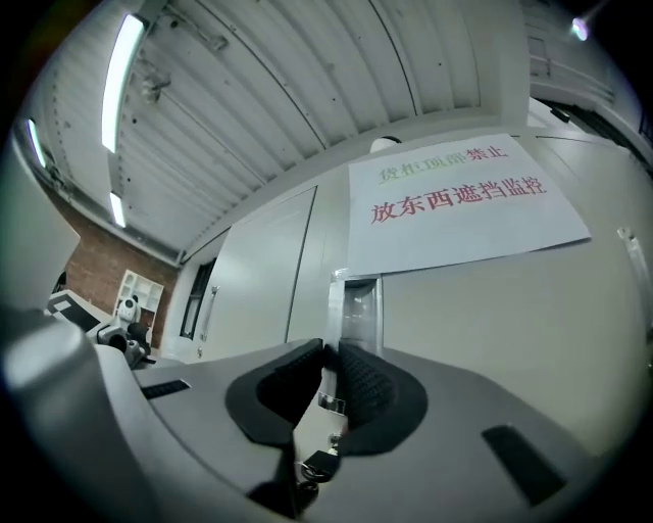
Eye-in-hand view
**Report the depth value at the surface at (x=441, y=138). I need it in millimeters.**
137 millimetres.

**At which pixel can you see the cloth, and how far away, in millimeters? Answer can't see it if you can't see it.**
can't see it

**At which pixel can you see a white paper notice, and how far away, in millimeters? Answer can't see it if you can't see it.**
(x=459, y=199), 102 millimetres

